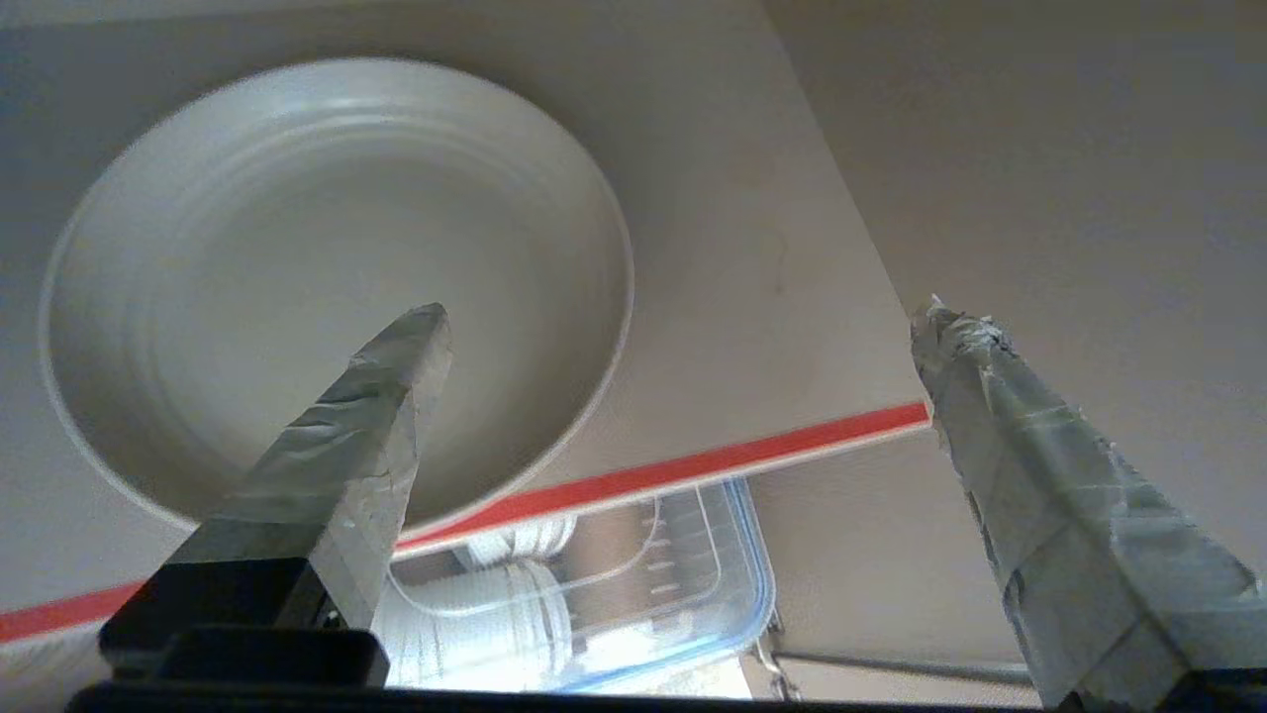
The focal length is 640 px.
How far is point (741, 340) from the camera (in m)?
0.268
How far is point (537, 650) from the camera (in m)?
0.393
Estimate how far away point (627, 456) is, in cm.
24.3
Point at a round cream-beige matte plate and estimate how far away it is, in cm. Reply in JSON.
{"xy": [358, 189], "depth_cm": 26.8}
